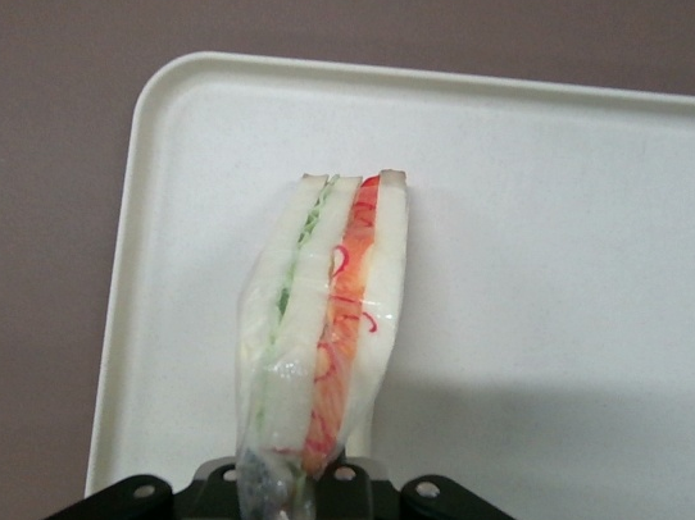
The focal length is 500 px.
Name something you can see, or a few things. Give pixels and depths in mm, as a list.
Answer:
- sandwich (326, 309): 145 mm
- cream tray (567, 219): 225 mm

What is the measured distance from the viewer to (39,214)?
24.2cm

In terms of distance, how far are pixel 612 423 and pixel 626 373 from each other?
2.3cm

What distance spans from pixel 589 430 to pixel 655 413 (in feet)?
0.099

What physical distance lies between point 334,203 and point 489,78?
102 mm

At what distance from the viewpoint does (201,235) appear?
234 millimetres

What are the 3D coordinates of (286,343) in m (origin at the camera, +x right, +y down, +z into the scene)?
(-0.017, 0.023, 0.136)

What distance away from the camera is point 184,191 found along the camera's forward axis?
0.775 feet

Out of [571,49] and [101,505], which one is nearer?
[101,505]

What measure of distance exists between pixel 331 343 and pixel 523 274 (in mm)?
122

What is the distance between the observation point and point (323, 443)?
0.125 meters

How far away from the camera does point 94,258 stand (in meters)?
0.239

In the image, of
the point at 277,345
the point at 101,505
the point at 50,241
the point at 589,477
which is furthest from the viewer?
the point at 50,241

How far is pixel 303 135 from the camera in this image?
0.766ft

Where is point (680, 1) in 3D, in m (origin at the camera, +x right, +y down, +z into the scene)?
(0.150, -0.116, 0.229)

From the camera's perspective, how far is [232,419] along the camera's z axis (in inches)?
8.98

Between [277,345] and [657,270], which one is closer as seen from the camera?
[277,345]

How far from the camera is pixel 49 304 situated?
239 millimetres
